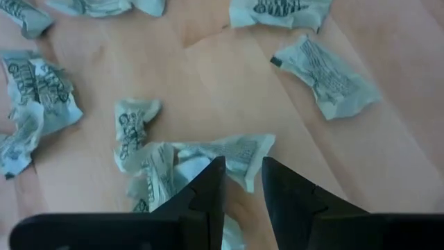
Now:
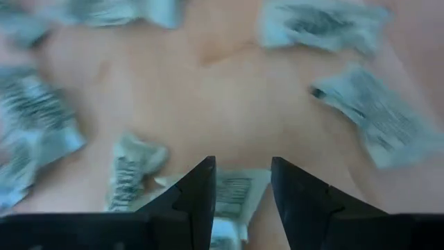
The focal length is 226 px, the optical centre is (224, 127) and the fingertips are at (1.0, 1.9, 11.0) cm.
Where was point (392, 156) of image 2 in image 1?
[338, 109]
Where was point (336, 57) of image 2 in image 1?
[291, 33]
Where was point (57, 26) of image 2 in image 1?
[61, 17]
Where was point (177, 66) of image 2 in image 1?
[164, 47]
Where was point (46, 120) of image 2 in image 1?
[49, 96]
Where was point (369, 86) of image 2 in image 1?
[317, 54]
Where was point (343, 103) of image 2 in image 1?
[298, 69]
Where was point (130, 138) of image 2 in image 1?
[128, 99]
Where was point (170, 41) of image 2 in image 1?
[157, 27]
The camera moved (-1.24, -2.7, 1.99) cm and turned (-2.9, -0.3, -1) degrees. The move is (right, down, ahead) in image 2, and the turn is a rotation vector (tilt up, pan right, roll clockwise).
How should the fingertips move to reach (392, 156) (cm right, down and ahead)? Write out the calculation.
Match in image 1: (338, 109)
Lens distortion: small
Without the rotation = (338, 109) rotated by (2.9, 0.3, 1) degrees = (340, 99)
Disparity in y = 99 - 156 = -57 px
Pixels from centre = 99 - 127 = -28 px
Depth = (focal length * move down - pixels from centre * move ahead) / disparity = (226 * (-2.7) - (-28) * 1.99) / (-57) = (-610.2 - (-55.72)) / (-57) = -554.48 / (-57) = 9.7 cm
Right of the camera: about 7.4 cm
Down from the camera: about 1.3 cm
Offset = (right, down, depth) - fingertips = (7.4, 1.3, 9.7) - (1.0, 1.9, 11.0) = (6.4, -0.6, -1.3) cm
Would the fingertips close on that exact spot? no
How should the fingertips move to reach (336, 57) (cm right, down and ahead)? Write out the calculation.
Match in image 1: (291, 33)
Lens distortion: small
Without the rotation = (291, 33) rotated by (2.9, 0.3, 1) degrees = (296, 20)
Disparity in x = 296 - 336 = -40 px
Pixels from centre = 296 - 224 = 72 px
Depth = (focal length * move right - pixels from centre * move ahead) / disparity = (226 * (-1.24) - 72 * 1.99) / (-40) = (-280.24 - 143.28) / (-40) = -423.52 / (-40) = 10.6 cm
Right of the camera = (x - centre x) * depth / focal length = (336 - 224) * 10.6 / 226 = 5.3 cm
Down from the camera = (y - centre y) * depth / focal length = (57 - 127) * 10.6 / 226 = -3.3 cm
Offset = (right, down, depth) - fingertips = (5.3, -3.3, 10.6) - (1.0, 1.9, 11.0) = (4.3, -5.2, -0.4) cm
Would the fingertips close on that exact spot? no
